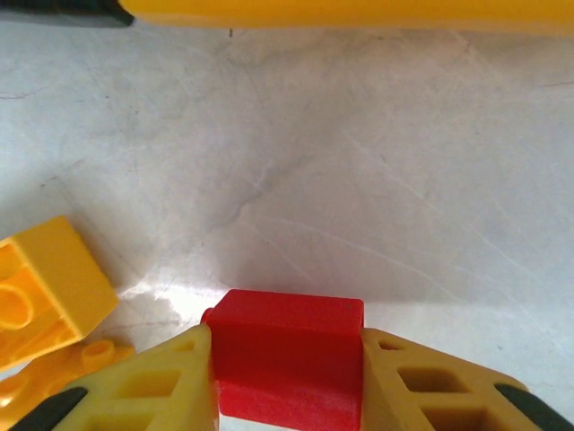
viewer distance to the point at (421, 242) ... 10.1 cm
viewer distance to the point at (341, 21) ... 5.8 cm
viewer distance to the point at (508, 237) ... 9.8 cm
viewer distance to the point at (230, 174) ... 10.0 cm
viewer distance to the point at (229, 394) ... 8.9 cm
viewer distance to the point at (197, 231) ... 10.6 cm
